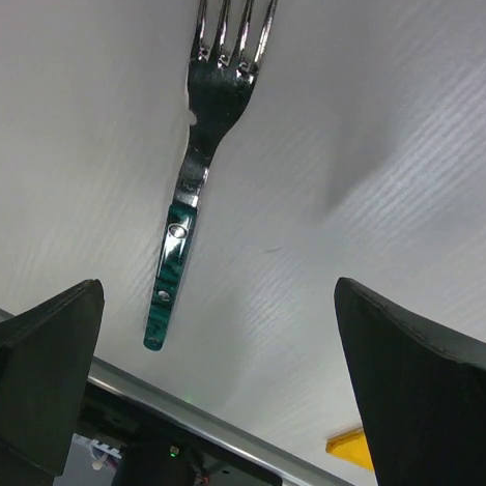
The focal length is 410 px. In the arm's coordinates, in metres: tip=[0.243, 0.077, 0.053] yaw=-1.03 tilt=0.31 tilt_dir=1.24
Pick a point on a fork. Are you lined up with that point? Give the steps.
Fork: pixel (189, 211)
Spot straight below the gripper: (237, 225)
Error right in the image ≈ -0.020 m
Error up in the image ≈ 0.010 m
Image right, in the arm's axes = (cos(yaw), sin(yaw)) = (cos(-1.03), sin(-1.03)) = (0.515, -0.857)
Image up, in the arm's axes = (-sin(yaw), cos(yaw)) = (0.857, 0.515)
Move = error right × image right + error up × image up = -0.020 × (0.515, -0.857) + 0.010 × (0.857, 0.515) = (-0.002, 0.022) m
Goal = tip + move = (0.243, 0.077) + (-0.002, 0.022) = (0.241, 0.099) m
Distance to move = √((-0.002)² + 0.022²) = 0.022 m
Lined up (within 0.02 m)? 0.022 ≥ 0.02, so no
